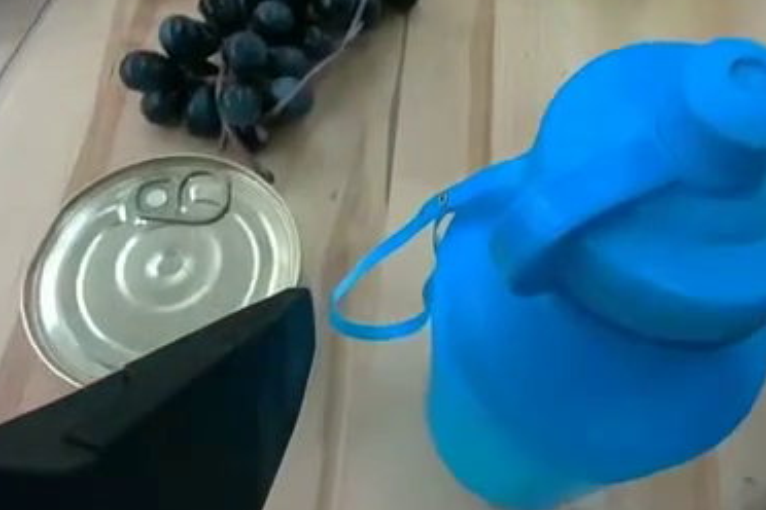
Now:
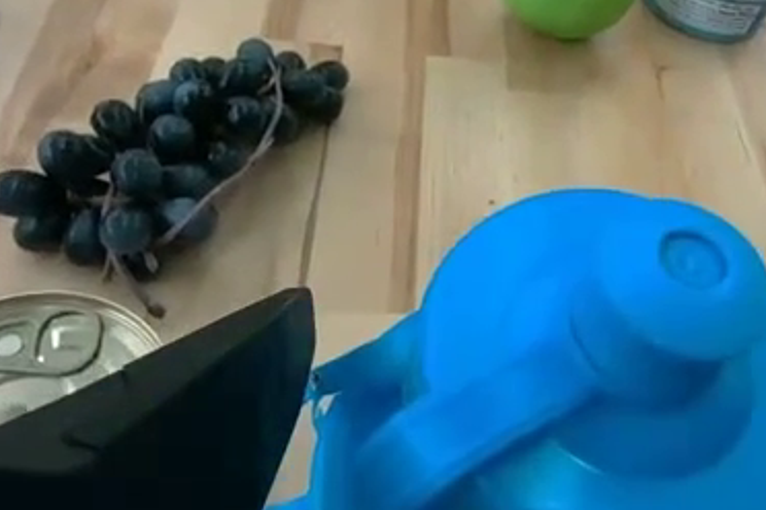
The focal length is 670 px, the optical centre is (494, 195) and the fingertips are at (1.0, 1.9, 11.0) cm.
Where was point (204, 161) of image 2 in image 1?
[302, 44]
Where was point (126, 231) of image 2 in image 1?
[241, 104]
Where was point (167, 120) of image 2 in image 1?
[269, 5]
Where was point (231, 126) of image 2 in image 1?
[324, 11]
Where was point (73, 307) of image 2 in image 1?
[204, 168]
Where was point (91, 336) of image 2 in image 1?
[221, 192]
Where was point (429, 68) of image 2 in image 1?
out of view
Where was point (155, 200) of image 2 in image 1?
[261, 79]
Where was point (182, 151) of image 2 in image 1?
[283, 34]
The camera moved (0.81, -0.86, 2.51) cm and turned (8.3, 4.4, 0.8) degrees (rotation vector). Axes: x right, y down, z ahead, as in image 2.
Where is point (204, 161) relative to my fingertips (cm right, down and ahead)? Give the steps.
Same point in image 1: (302, 44)
Lens distortion: small
With the camera's turn undone = (302, 44) rotated by (-8.3, -4.4, -0.8) degrees = (248, 144)
Shift in x = 248 − 204 = 44 px
Pixels from centre = 248 − 494 = -246 px
Depth = (focal length × move right − pixels from centre × move ahead) ÷ shift = (670 × 0.81 − (-246) × 2.51) ÷ 44 = (542.7 − (-617.46)) ÷ 44 = 1160.16 ÷ 44 = 26.4 cm
Right of the camera = (x − centre x) × depth ÷ focal length = (204 − 494) × 26.4 ÷ 670 = -11.4 cm
Down from the camera = (y − centre y) × depth ÷ focal length = (161 − 195) × 26.4 ÷ 670 = -1.3 cm
From the fingertips = (right, down, depth) − fingertips = (-11.4, -1.3, 26.4) − (1.0, 1.9, 11.0) = (-12.4, -3.2, 15.4) cm
Between the fingers? no
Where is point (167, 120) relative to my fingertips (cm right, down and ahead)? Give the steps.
Same point in image 1: (269, 5)
Lens distortion: small
With the camera's turn undone = (269, 5) rotated by (-8.3, -4.4, -0.8) degrees = (216, 106)
Shift in x = 216 − 167 = 49 px
Pixels from centre = 216 − 494 = -278 px
Depth = (focal length × move right − pixels from centre × move ahead) ÷ shift = (670 × 0.81 − (-278) × 2.51) ÷ 49 = (542.7 − (-697.78)) ÷ 49 = 1240.48 ÷ 49 = 25.3 cm
Right of the camera = (x − centre x) × depth ÷ focal length = (167 − 494) × 25.3 ÷ 670 = -12.3 cm
Down from the camera = (y − centre y) × depth ÷ focal length = (120 − 195) × 25.3 ÷ 670 = -2.8 cm
From the fingertips = (right, down, depth) − fingertips = (-12.3, -2.8, 25.3) − (1.0, 1.9, 11.0) = (-13.3, -4.7, 14.3) cm
Between the fingers? no
